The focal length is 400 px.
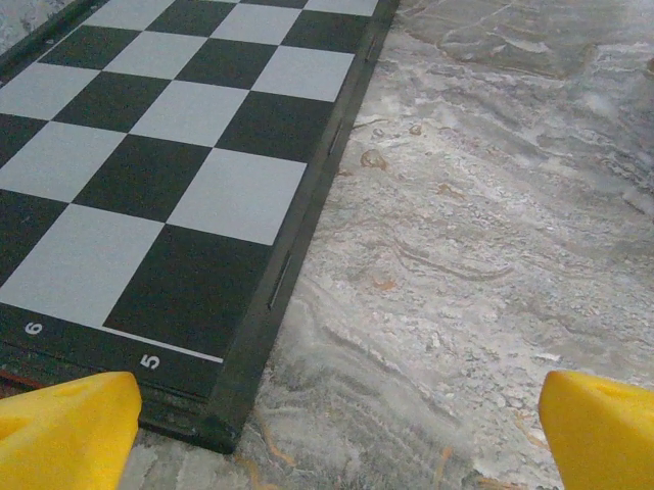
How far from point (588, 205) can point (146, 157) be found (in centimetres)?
20.0

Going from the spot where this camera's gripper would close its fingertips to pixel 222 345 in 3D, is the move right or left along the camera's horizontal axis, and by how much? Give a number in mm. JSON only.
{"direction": "left", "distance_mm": 33}

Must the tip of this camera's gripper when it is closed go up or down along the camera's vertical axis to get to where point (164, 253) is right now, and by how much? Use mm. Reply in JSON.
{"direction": "up", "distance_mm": 32}

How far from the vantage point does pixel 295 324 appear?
160 mm

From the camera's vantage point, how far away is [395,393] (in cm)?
14.3

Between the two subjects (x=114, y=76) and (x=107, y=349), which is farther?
(x=114, y=76)

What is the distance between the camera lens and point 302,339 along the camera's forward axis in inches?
6.16

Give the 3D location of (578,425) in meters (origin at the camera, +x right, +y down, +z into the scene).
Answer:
(0.049, 0.036, 0.079)

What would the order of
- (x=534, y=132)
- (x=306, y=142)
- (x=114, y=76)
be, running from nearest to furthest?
(x=306, y=142), (x=114, y=76), (x=534, y=132)

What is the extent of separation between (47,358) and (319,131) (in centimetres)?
12.4

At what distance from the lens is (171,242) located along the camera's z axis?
0.449 ft

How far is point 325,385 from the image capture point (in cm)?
14.6

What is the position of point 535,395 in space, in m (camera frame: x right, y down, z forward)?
(0.072, 0.053, 0.141)

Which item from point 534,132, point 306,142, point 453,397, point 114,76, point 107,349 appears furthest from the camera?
point 534,132

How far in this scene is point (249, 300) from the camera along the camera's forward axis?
0.407ft

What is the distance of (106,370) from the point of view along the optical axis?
0.371ft

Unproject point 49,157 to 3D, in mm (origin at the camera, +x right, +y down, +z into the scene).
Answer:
(-117, -36, 164)

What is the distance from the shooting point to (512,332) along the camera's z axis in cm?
15.5

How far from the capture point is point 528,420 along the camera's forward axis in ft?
0.447

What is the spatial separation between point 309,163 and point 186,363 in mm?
85

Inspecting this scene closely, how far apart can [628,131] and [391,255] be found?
15.8cm

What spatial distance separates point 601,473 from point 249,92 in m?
0.180

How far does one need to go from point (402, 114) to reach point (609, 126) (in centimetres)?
11.5

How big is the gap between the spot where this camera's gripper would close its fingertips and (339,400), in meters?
0.054

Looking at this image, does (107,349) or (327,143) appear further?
(327,143)

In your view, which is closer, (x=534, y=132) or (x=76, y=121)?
(x=76, y=121)

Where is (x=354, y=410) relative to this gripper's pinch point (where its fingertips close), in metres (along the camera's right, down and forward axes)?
(0.006, 0.023, 0.048)
